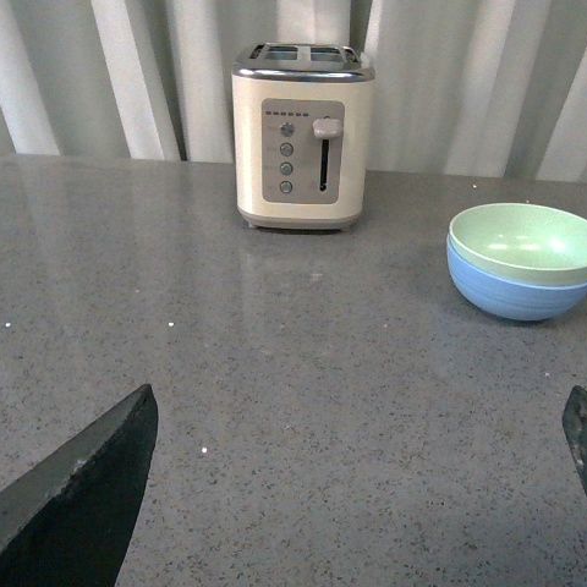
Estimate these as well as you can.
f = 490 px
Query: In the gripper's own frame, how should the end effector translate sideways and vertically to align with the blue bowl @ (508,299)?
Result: Right by 16.0 centimeters, then down by 13.7 centimeters
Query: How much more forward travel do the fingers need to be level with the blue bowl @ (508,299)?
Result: 28.2 centimeters
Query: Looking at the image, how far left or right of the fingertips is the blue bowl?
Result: Right by 16.0 centimeters
